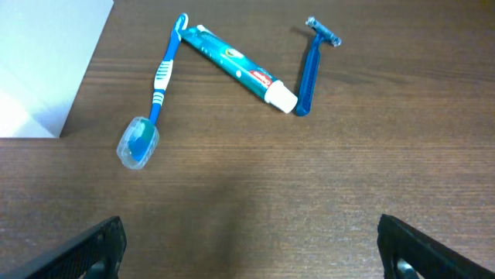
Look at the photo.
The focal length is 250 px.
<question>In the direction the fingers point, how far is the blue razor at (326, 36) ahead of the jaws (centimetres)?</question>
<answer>Roughly 22 cm.</answer>
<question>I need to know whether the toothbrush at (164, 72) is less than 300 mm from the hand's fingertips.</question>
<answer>Yes.</answer>
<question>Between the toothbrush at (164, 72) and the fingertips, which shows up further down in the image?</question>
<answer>In the image, the fingertips appear further down.</answer>
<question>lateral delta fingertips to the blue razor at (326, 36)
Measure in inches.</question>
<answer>3 in right or so.</answer>
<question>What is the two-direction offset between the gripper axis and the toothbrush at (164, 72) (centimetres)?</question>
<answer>It's 8 cm left and 3 cm up in the gripper's frame.</answer>
